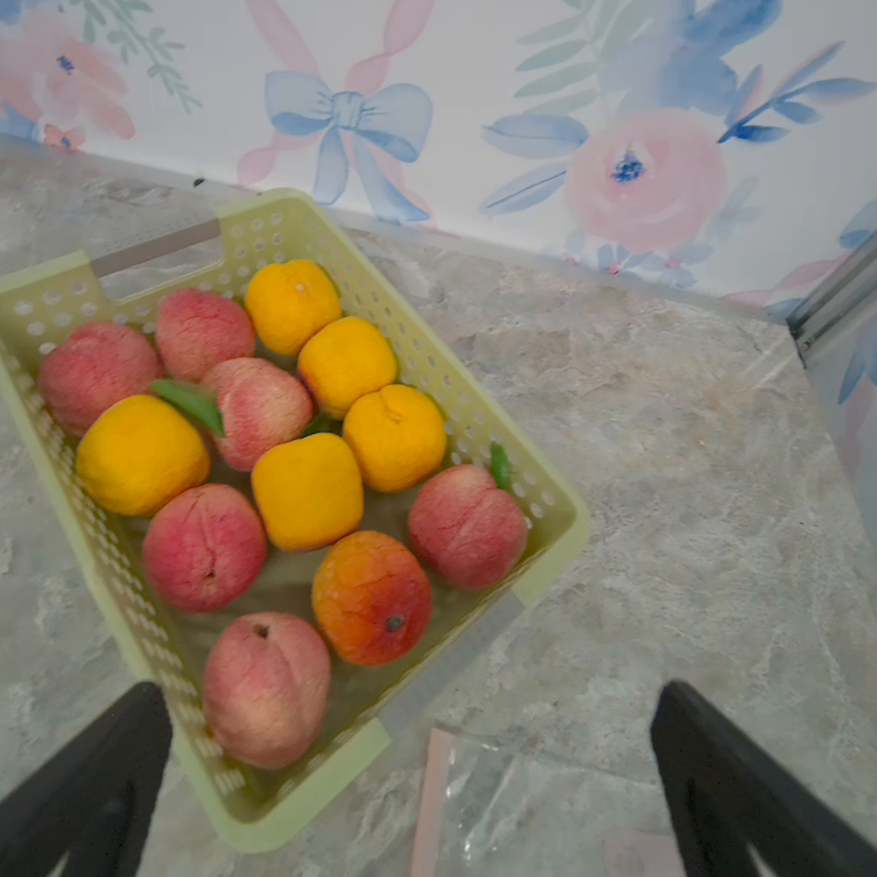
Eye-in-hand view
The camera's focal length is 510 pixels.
In this image, is the peach narrower than 14 cm? True or false?
Answer:
True.
how far away is the peach from the camera in this shot
[centimeters] Number only.
Answer:
23.1
The peach at (266, 699) to the green basket at (31, 310), how far? [centimeters] Number only.
Answer:
24.2
